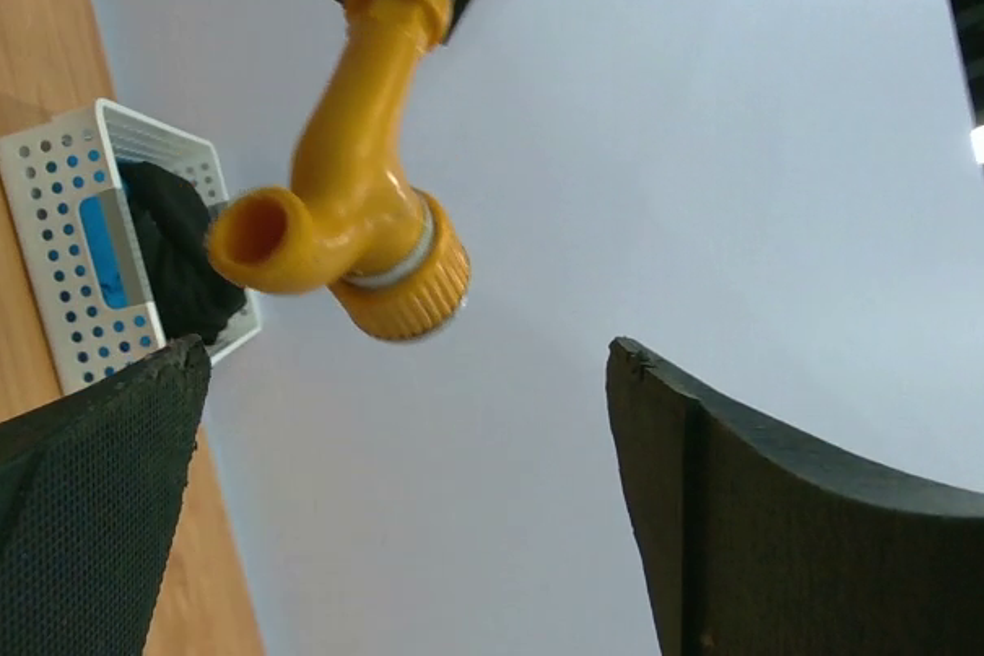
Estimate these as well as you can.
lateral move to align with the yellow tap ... Left: 13 millimetres.
